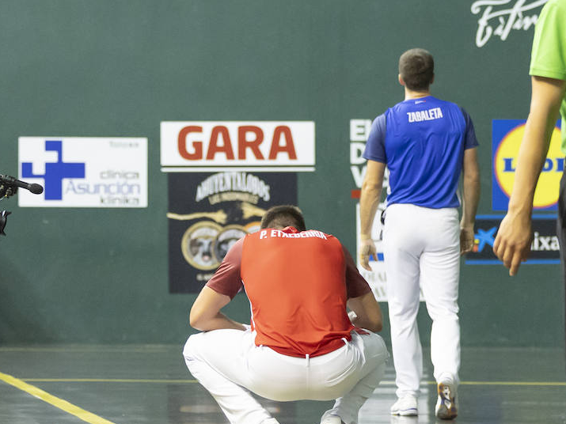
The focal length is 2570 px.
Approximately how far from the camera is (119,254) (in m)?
22.4

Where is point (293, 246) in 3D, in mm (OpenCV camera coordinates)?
(39, 131, 9774)

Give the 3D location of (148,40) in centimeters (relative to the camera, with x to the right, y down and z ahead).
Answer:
(-118, -150, 2247)

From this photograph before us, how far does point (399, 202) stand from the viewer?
45.1 feet

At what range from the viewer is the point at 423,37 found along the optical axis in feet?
73.9

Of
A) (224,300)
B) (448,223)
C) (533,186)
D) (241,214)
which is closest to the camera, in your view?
(533,186)

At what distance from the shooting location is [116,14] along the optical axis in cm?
2248

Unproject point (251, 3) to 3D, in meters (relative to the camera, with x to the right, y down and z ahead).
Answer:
(-0.28, -1.83, 22.52)

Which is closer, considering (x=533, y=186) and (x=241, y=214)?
(x=533, y=186)

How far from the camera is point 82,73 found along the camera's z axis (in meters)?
22.4

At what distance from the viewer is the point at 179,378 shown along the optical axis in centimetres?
1710

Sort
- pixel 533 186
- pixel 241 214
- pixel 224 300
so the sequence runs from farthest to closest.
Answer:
pixel 241 214, pixel 224 300, pixel 533 186

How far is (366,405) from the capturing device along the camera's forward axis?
14.2m

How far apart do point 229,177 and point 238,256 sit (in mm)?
12351

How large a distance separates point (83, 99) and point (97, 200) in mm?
892

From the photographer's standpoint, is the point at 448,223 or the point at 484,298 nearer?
the point at 448,223

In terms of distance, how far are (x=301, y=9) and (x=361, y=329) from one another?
12.3m

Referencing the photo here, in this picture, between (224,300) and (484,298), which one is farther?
(484,298)

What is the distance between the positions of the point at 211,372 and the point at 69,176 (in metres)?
12.5

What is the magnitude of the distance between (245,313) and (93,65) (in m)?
2.56

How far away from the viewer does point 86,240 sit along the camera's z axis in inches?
883

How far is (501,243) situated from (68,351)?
1411cm

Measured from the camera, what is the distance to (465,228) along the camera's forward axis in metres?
13.8
